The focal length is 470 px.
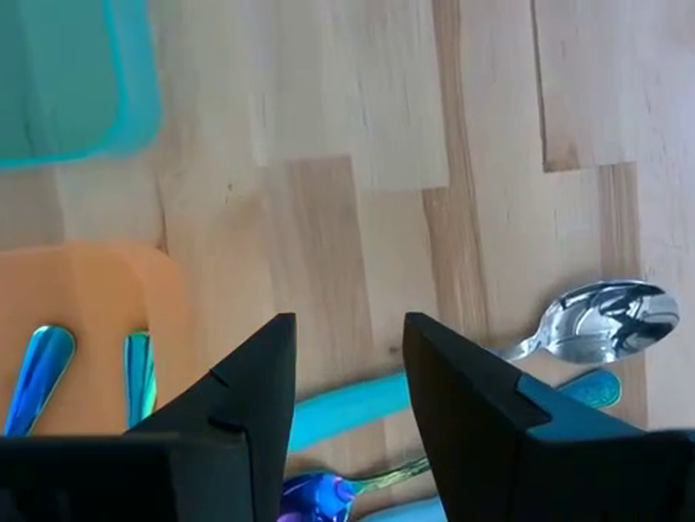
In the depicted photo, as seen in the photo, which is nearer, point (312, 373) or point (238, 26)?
point (238, 26)

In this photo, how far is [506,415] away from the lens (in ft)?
0.21

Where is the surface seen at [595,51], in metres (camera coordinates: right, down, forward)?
(0.111, -0.094, 0.217)

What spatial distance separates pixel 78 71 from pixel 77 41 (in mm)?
13

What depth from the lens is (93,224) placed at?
206mm

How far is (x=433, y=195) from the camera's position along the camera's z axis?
219 millimetres

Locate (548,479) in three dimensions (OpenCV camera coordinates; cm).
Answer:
(2.4, 2.6, 5.7)

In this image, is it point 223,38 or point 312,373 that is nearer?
point 223,38

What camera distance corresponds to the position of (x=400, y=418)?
231 millimetres

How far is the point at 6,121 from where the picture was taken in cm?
19.7

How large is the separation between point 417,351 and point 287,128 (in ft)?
0.47

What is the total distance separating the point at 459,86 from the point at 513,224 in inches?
2.64

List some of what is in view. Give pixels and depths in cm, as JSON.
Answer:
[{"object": "pale blue handle", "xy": [340, 413], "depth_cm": 21.9}, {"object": "silver bowl", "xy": [608, 322], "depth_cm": 21.9}]

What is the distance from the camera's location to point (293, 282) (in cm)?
21.8

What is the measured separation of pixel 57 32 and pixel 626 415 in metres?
0.32

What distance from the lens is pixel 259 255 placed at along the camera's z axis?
21.5 cm

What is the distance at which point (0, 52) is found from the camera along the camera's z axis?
0.19 meters
